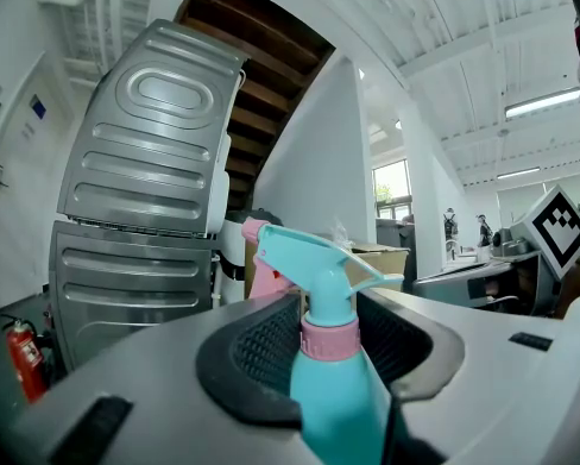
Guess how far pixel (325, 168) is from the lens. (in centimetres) ~127.9 centimetres.
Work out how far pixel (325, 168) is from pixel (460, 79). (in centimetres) ~200.8 centimetres.
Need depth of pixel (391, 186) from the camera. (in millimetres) ~3516 millimetres.
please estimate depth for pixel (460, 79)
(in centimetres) ~97.7 centimetres.
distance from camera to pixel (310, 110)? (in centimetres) ~148.0 centimetres.
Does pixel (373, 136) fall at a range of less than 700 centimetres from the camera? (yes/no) Yes.
